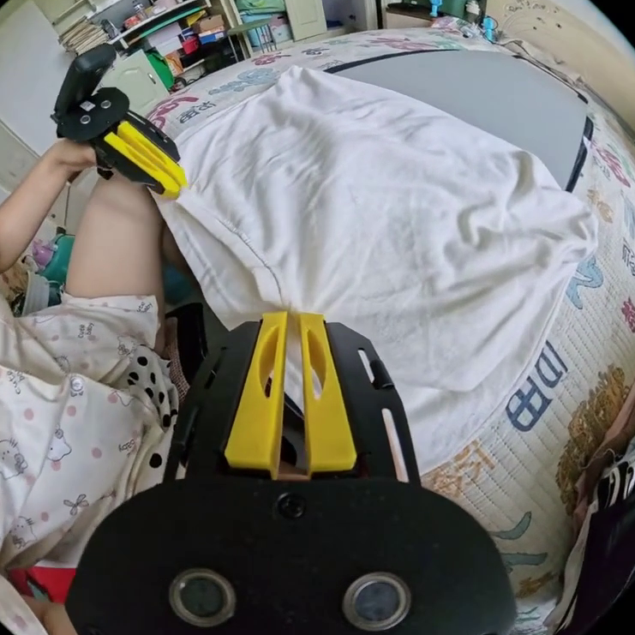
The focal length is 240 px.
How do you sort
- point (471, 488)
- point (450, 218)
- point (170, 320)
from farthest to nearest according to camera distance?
point (170, 320) > point (450, 218) > point (471, 488)

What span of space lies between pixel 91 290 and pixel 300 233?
0.41m

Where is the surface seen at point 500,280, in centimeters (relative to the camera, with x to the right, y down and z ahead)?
(19.7, -3.9, 21.9)

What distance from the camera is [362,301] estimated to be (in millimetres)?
241

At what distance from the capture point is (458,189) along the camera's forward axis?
0.26m

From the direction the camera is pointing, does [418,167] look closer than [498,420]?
No

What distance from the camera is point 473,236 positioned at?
24.1 cm

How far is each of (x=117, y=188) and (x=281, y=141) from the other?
1.176 feet

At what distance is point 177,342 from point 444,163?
0.60 m

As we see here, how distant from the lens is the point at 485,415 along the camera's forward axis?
7.58 inches

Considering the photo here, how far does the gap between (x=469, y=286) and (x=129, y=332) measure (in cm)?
53.0

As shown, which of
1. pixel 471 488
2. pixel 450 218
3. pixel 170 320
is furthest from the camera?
pixel 170 320

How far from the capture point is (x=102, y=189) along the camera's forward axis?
0.34 metres

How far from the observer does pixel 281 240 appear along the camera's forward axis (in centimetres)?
26.2

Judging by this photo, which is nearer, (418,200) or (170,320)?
(418,200)

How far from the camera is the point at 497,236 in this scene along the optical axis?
0.770 ft

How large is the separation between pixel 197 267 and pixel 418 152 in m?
0.34

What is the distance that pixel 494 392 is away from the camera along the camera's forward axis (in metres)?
0.20

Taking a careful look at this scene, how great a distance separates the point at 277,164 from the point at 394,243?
0.670ft

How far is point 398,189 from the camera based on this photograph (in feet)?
0.89

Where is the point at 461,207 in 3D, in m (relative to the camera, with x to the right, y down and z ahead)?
(0.181, -0.134, 0.255)

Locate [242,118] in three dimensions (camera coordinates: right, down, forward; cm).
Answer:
(-13.8, -40.3, 37.5)

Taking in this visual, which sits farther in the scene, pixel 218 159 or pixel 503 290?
pixel 218 159
